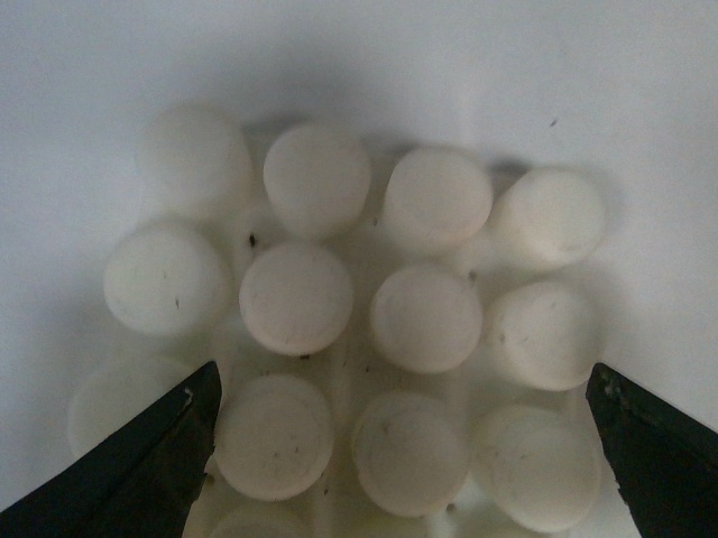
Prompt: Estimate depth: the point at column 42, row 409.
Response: 12 centimeters

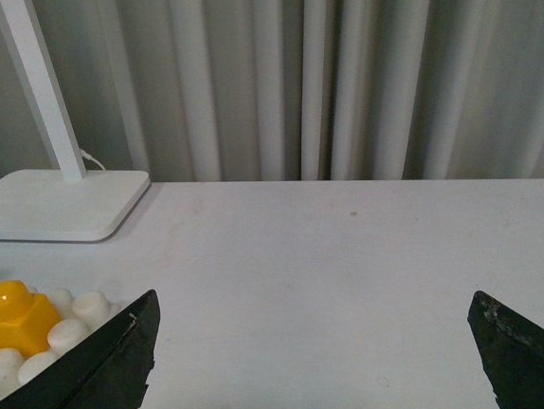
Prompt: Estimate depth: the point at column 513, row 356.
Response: 8 centimeters

